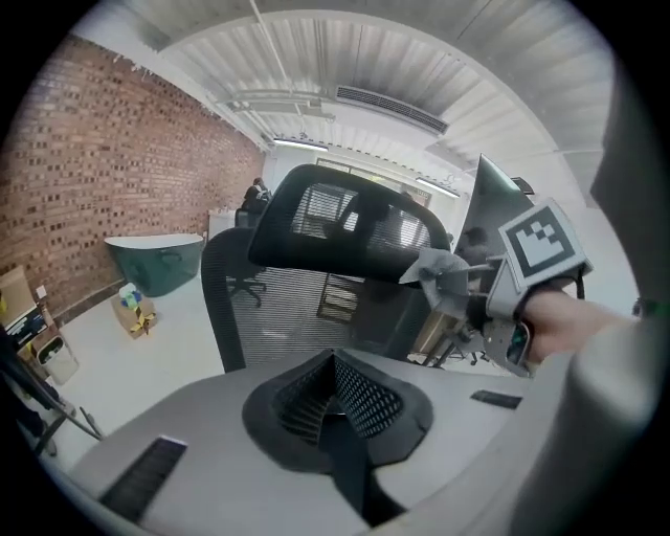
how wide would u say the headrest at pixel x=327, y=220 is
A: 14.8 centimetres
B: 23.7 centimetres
A
